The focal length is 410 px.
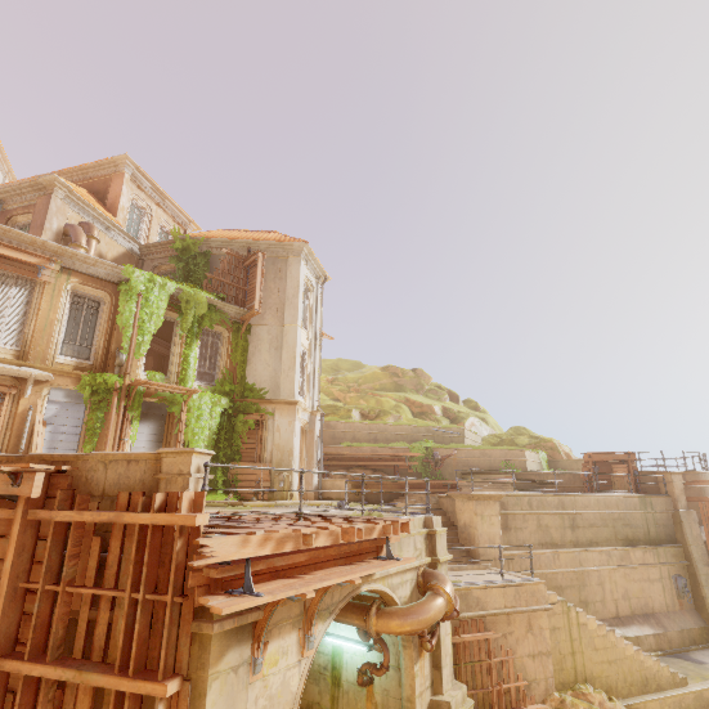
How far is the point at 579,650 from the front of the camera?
12.1m

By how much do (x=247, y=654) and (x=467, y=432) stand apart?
78.6 feet

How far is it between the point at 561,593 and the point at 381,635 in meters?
10.3

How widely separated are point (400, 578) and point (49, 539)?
689cm

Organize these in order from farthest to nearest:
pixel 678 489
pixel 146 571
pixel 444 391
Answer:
pixel 444 391 > pixel 678 489 > pixel 146 571

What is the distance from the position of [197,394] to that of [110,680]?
540 inches

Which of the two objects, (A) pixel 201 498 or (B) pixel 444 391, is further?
(B) pixel 444 391

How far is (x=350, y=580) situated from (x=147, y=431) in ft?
43.0

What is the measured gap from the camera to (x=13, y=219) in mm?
18045

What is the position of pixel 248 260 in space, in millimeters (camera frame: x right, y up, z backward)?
(-5354, 4694, -20934)

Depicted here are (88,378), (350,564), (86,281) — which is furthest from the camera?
(86,281)

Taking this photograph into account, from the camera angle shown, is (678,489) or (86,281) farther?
(678,489)

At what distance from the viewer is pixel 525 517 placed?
16.1 meters

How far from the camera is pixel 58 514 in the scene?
563cm

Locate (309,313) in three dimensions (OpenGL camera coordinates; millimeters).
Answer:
(-2561, 2261, -23278)

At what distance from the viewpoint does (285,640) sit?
20.2 feet

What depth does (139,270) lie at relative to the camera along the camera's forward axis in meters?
16.7

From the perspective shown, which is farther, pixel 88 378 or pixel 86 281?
pixel 86 281

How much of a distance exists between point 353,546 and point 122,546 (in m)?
3.64

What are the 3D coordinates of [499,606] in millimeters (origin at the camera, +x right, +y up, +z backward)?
(4140, -7221, -11530)

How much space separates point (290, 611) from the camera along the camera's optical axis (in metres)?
6.33

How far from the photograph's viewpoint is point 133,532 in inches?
219

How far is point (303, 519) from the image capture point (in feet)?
24.9
